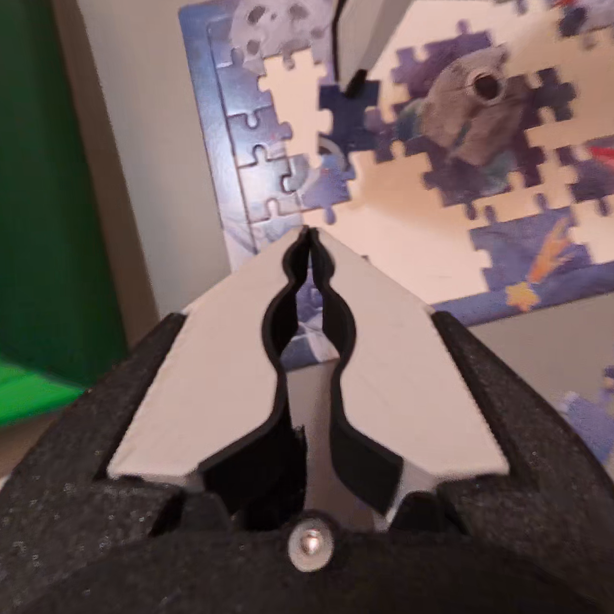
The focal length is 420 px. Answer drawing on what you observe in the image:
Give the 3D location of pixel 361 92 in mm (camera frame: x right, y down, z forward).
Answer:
(30, -119, 222)

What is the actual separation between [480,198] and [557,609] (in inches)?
7.71

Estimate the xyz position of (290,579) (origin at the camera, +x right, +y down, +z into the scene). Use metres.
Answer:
(-0.002, 0.031, 0.052)

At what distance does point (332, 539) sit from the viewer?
55 mm

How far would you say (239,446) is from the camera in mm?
69

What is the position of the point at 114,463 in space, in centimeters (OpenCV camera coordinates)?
(-2.9, 2.3, 6.8)

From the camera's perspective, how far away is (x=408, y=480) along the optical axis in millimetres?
68

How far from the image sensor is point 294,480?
203mm

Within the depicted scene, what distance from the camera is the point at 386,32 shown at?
135 millimetres

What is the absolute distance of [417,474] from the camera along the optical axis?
0.218 feet

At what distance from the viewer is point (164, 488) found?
0.212ft

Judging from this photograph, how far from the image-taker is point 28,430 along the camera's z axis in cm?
21.4

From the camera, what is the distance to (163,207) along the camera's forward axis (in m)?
0.222
